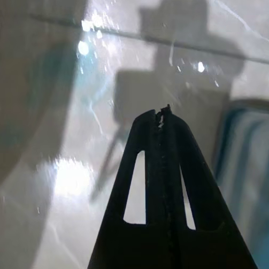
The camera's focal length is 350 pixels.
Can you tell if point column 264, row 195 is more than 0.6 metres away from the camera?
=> No.
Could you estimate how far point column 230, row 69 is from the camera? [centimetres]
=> 36.8 centimetres.
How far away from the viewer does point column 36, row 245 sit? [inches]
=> 15.3 inches.
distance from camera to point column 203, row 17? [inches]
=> 14.1 inches.
